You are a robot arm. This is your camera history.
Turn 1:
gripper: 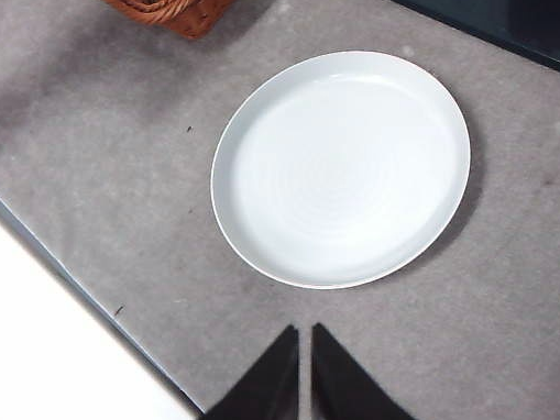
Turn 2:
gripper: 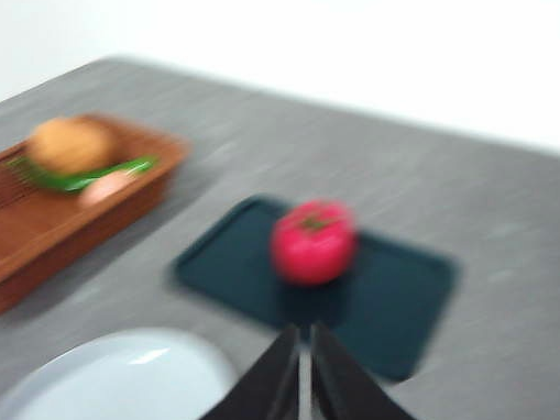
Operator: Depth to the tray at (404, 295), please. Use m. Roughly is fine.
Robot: 0.47 meters
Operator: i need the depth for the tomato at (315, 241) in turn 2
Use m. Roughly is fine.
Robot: 0.45 meters
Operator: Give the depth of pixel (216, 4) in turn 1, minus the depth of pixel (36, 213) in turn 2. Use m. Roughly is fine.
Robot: -0.15 meters
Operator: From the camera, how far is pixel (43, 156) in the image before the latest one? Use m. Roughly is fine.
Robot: 0.47 meters
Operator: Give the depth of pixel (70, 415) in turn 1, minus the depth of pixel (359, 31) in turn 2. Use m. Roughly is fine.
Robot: -0.36 meters
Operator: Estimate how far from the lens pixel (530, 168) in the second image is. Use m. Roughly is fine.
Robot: 0.64 meters
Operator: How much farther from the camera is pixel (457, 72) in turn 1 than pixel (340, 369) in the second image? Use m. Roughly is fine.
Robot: 0.27 meters
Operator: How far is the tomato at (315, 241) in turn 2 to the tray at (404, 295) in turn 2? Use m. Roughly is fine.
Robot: 0.10 meters
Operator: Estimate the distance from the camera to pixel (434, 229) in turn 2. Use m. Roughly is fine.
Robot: 0.56 meters
